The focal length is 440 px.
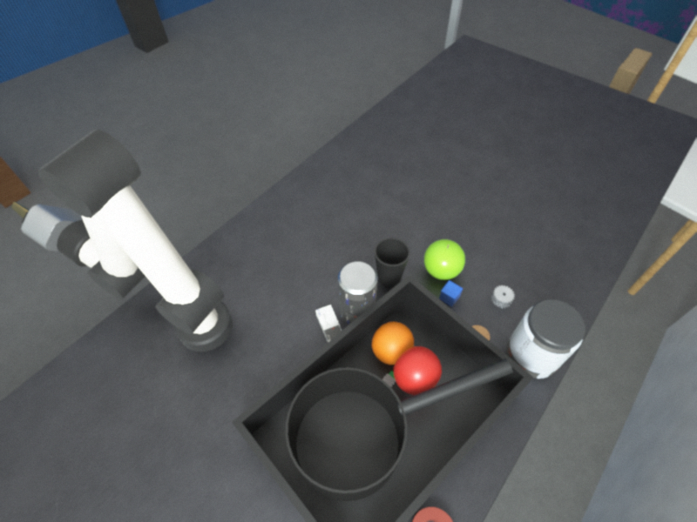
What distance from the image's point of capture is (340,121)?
2.413 m

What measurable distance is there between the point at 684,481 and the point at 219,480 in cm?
94.6

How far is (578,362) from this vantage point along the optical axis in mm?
1594

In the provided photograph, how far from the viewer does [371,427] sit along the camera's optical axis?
2.319 feet

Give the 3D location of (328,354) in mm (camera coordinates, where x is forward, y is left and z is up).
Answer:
(727, 32, -154)

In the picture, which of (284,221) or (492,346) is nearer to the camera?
(492,346)

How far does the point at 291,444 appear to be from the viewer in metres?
0.635

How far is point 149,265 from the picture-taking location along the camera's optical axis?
0.630 meters

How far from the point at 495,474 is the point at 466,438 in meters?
0.063

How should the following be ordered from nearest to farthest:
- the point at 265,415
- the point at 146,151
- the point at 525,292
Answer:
the point at 265,415, the point at 525,292, the point at 146,151

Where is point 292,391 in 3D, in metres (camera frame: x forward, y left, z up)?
(0.716, 0.091, -0.212)

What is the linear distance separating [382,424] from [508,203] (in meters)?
0.571

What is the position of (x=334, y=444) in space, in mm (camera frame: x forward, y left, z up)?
(693, 22, -287)

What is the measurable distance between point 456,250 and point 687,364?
957mm

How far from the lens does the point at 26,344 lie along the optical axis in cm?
166.7

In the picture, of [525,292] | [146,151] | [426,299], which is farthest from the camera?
[146,151]

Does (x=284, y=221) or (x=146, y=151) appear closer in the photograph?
(x=284, y=221)

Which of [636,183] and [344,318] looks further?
[636,183]

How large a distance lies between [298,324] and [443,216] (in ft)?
1.311

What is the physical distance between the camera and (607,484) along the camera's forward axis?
1.296 m

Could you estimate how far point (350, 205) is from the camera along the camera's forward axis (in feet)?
3.262

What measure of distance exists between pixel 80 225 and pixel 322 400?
1.715 ft

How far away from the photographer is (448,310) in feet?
2.465
